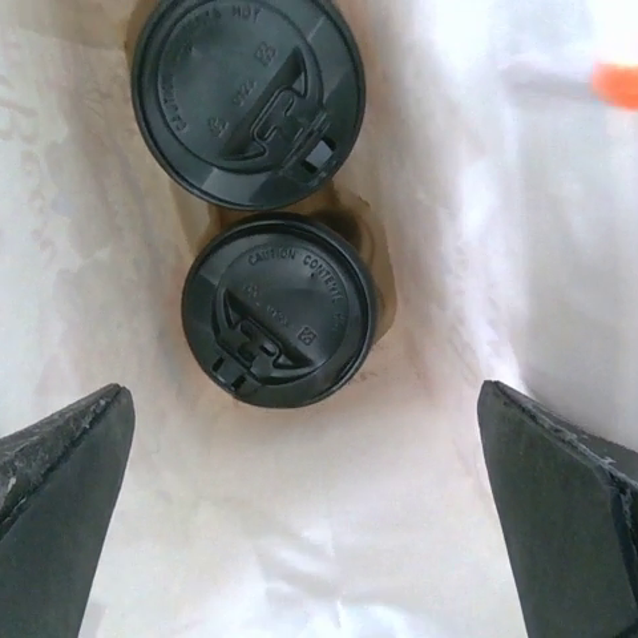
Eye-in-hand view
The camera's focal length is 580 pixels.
1. Given the gripper's current pointing direction, how far ahead of the fingertips is the black lid seen at (246, 69) (inches)?
Approx. 5.0 inches
2. Left/right offset of the black lid seen at (246, 69) with respect to the end effector (inches)?
Left by 1.0 inches
